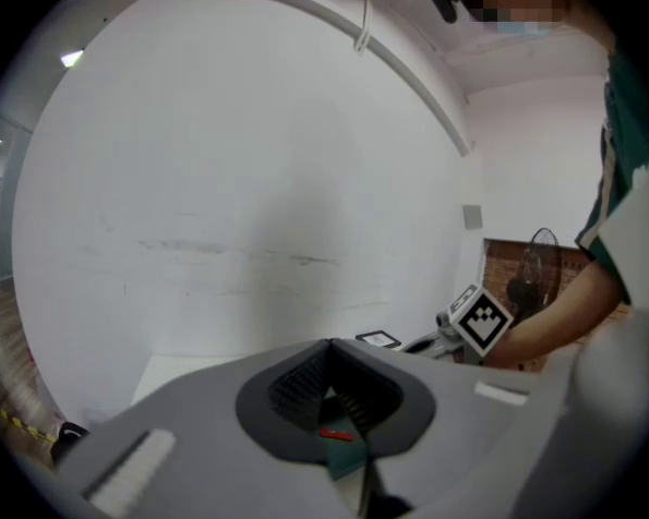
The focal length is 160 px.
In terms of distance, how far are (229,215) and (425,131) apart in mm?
1114

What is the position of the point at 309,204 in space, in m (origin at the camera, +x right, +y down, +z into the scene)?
(-0.042, -0.152, 0.439)

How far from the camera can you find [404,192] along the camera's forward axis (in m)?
0.650

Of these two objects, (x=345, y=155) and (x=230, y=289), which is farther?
(x=345, y=155)

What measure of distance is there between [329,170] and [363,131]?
0.244 metres

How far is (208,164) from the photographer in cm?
29.9

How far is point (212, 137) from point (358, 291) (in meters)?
0.621

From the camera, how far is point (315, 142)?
42.3 centimetres

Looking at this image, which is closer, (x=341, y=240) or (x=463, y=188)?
(x=341, y=240)

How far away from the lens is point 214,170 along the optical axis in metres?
0.308

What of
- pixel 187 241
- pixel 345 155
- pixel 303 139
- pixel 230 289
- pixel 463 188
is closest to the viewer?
pixel 187 241

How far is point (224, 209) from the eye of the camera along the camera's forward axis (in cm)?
33.4

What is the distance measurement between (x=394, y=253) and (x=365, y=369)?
64.8cm

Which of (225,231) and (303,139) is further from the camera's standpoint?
(303,139)

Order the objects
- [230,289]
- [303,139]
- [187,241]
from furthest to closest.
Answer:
[303,139]
[230,289]
[187,241]

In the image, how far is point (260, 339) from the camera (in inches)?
15.97

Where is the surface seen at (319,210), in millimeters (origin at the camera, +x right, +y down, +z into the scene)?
(-15, -138, 457)

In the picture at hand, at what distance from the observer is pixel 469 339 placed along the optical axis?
0.157 meters

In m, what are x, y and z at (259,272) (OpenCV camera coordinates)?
(-0.162, 0.031, 0.391)

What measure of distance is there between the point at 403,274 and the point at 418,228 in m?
0.242

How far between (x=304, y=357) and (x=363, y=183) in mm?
568

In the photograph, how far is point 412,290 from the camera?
0.771 m

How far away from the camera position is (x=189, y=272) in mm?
306
